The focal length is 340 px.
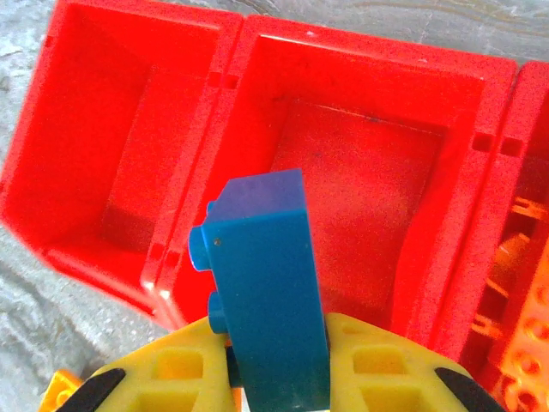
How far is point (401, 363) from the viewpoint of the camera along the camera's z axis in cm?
6.8

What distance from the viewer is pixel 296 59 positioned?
16.8cm

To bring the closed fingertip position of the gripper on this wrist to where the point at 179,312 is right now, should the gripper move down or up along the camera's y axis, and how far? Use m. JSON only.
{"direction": "down", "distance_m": 0.020}

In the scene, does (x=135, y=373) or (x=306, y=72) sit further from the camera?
(x=306, y=72)

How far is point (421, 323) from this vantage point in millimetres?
129

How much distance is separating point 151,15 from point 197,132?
74 millimetres

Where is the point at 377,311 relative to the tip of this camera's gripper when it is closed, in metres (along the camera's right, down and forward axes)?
(0.061, 0.029, 0.111)

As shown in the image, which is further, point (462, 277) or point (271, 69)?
point (271, 69)

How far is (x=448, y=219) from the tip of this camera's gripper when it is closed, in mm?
82

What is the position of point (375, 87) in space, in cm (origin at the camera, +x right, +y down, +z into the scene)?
(5.2, -6.2, 17.3)

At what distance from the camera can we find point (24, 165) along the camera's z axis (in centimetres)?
19.4

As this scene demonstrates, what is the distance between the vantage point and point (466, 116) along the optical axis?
152 mm

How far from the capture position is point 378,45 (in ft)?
0.470

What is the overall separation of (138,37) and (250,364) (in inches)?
8.36

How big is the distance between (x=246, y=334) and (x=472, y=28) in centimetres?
23.3

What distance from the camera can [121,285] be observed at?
0.208 meters

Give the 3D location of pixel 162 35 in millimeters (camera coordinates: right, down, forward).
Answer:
(-66, -100, 195)

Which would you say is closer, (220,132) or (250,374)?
(250,374)

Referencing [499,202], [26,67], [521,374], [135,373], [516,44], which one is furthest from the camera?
[26,67]

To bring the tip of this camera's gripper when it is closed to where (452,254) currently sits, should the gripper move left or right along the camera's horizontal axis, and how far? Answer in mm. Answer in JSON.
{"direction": "right", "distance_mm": 67}

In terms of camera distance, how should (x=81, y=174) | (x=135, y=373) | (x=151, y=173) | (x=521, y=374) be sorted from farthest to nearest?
(x=151, y=173) → (x=81, y=174) → (x=521, y=374) → (x=135, y=373)

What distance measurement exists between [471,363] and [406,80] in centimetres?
15.4

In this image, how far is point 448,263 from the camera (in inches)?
5.06

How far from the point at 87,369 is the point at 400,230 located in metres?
0.259

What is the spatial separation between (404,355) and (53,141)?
225 millimetres

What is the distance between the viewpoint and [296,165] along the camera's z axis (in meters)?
0.224

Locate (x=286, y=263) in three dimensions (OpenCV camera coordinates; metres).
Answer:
(0.002, 0.011, 0.065)
